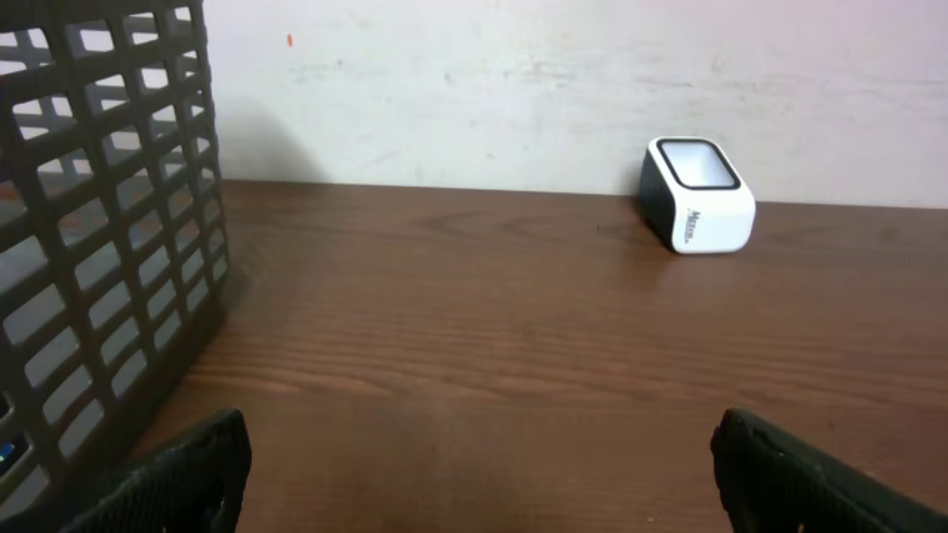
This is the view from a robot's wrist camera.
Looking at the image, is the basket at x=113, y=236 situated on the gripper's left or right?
left
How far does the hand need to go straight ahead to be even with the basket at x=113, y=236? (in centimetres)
14.0
